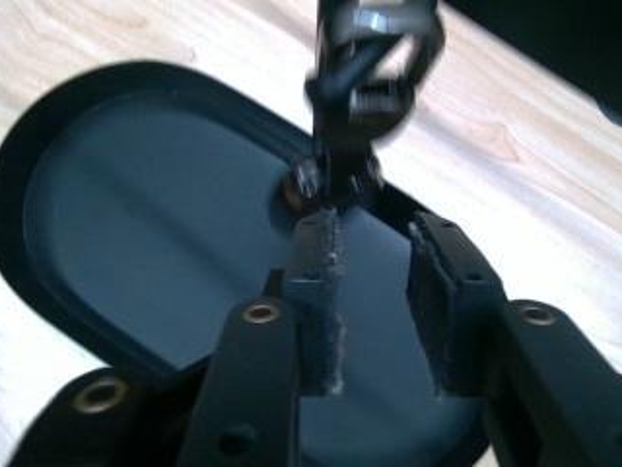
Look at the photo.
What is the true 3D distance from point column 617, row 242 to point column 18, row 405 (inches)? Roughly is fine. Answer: Somewhere around 14 in.
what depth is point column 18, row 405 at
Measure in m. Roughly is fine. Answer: The depth is 0.23 m.
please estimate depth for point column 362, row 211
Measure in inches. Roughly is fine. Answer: Approximately 10 in.
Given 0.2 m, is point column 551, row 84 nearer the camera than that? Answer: no
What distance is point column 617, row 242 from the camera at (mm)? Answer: 257 mm.
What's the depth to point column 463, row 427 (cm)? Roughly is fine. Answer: Roughly 23 cm from the viewpoint.
